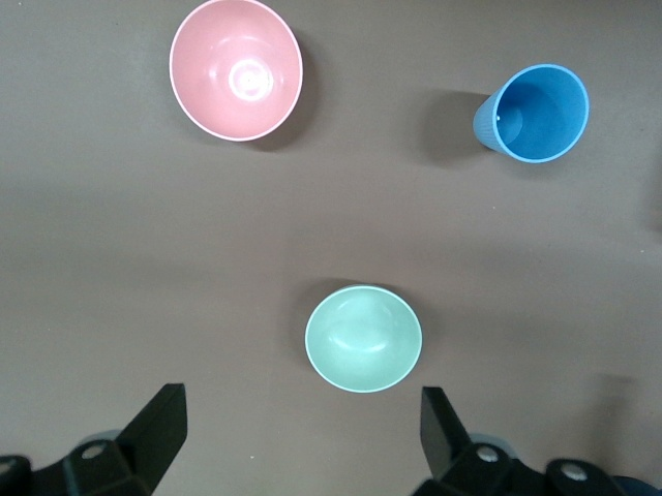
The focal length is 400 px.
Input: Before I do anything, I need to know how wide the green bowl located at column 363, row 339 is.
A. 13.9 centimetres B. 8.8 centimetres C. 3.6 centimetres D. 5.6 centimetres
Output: A
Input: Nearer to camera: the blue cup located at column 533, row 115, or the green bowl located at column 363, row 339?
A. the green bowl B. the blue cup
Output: B
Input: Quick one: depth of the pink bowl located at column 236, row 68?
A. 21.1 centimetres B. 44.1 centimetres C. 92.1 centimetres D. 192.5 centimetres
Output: B
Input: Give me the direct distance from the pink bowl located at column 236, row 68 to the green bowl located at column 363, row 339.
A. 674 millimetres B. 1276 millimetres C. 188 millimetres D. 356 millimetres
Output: D
